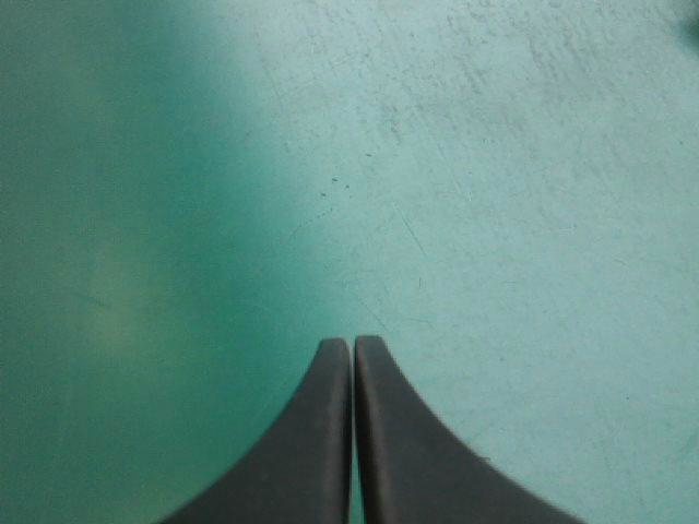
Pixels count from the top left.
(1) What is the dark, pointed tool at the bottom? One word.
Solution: Gripper
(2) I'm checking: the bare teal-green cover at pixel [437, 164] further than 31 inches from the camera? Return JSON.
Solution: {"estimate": false}
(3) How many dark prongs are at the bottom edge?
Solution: There are two dark prongs.
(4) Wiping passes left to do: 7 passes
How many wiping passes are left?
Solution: 7 passes
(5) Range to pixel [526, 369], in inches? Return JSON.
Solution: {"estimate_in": 11}
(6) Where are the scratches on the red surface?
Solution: The scratched surface is teal-green, not red.
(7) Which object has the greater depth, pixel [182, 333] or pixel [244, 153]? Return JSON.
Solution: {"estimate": "pixel [244, 153]"}
